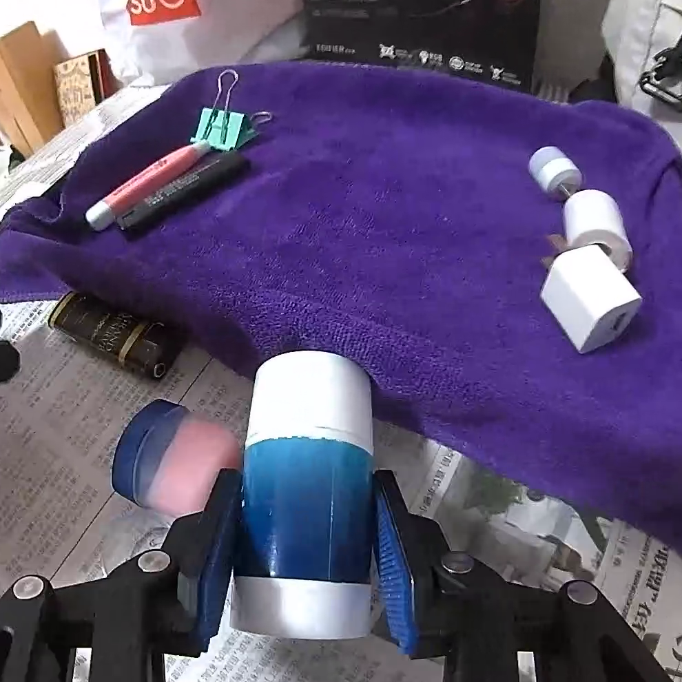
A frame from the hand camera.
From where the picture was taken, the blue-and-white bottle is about 9.5 cm away.
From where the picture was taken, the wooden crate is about 55.0 cm away.
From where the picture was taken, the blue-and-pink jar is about 12.3 cm away.
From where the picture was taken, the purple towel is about 17.6 cm away.
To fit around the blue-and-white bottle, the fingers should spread 3.3 cm.
